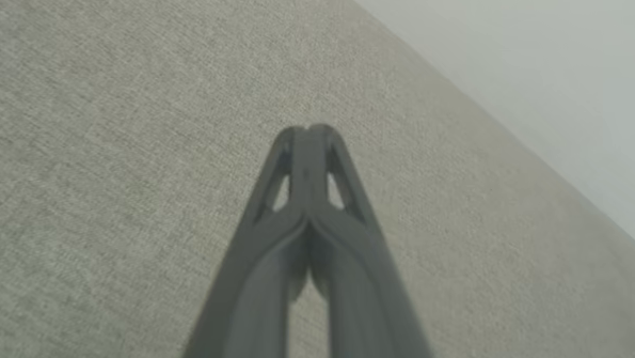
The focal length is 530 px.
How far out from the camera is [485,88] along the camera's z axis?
71.7cm

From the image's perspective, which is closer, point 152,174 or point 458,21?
point 152,174

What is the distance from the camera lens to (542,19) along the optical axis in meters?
0.64

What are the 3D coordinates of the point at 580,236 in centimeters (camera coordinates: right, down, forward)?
(23.0, 5.0, 46.1)

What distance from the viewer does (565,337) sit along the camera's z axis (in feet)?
1.14

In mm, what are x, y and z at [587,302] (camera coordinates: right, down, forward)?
(199, 91, 393)

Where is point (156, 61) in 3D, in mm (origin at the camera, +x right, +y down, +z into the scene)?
(-75, -55, 239)

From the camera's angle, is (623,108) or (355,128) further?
(623,108)

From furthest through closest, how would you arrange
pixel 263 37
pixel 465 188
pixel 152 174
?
pixel 465 188 > pixel 263 37 > pixel 152 174

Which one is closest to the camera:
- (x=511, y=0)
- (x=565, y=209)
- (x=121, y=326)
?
(x=121, y=326)

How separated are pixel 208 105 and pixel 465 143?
23.5cm

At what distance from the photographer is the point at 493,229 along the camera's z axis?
1.180 ft

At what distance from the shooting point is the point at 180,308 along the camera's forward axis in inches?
7.59

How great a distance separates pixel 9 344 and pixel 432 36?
62.0 centimetres

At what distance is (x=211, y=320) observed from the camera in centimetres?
6.9

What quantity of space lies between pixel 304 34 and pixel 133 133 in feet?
0.53

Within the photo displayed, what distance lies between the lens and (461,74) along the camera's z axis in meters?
0.71

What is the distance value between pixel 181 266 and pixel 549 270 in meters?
0.28

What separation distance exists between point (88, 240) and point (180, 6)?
0.469 feet

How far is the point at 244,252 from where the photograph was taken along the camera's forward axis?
7.8 cm

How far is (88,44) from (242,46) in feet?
0.30

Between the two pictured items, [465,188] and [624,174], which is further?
[624,174]

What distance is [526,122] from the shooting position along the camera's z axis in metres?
0.74
